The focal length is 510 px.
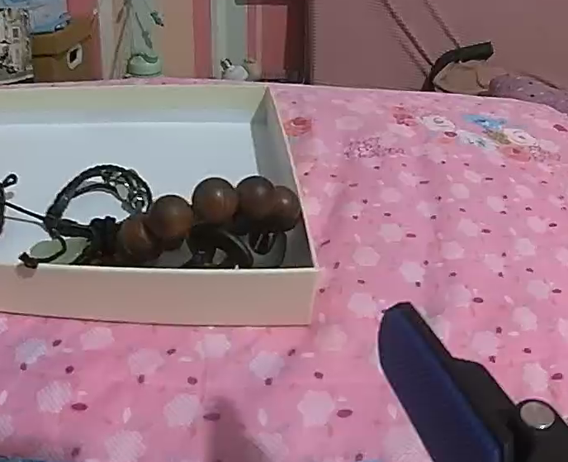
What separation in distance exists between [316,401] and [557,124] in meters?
0.428

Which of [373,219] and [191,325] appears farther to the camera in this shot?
[373,219]

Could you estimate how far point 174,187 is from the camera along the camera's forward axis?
33.3 cm

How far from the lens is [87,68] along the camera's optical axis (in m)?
1.136

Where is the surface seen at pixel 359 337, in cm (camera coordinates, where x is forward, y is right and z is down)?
(23.1, 3.6, 4.9)

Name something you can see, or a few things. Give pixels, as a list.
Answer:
- pale green pendant [56, 250]

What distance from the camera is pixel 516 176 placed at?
0.361 m

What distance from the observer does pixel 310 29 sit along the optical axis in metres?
1.124

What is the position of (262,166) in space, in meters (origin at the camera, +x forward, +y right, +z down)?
(0.362, -0.015, -0.046)

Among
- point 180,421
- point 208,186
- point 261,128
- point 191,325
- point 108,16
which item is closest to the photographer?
point 180,421

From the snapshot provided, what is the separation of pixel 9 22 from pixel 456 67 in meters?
1.008

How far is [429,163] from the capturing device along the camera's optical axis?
366mm

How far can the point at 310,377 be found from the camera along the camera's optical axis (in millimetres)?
211

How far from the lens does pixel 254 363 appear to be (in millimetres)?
216

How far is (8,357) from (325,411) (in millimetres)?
138

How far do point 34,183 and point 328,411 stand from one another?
0.829ft

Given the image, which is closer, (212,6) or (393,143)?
(393,143)

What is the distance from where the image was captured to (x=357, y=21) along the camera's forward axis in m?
1.111
